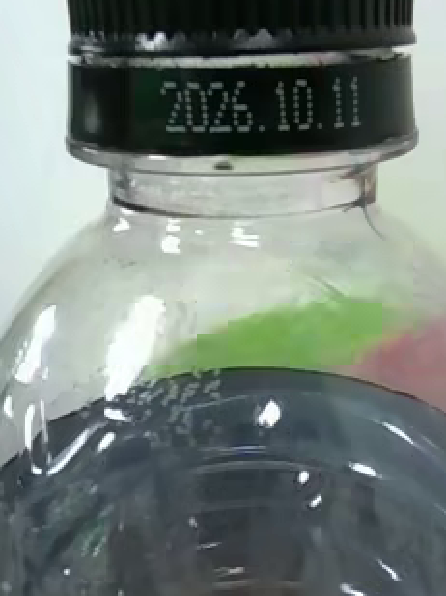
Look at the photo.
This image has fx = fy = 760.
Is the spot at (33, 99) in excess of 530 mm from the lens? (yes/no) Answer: Yes.
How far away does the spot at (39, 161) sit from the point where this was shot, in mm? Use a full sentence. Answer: The distance from the camera to the spot at (39, 161) is 736 mm.
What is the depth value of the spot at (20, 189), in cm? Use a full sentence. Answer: In camera coordinates, the spot at (20, 189) has a depth of 79 cm.
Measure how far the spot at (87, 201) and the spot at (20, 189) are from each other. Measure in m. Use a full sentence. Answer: A straight line from the spot at (87, 201) to the spot at (20, 189) would be 0.12 m long.
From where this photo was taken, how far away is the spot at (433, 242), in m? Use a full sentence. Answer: The spot at (433, 242) lies at roughly 0.44 m from the camera.
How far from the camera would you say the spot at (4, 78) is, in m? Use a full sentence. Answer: The spot at (4, 78) is at a depth of 0.73 m.
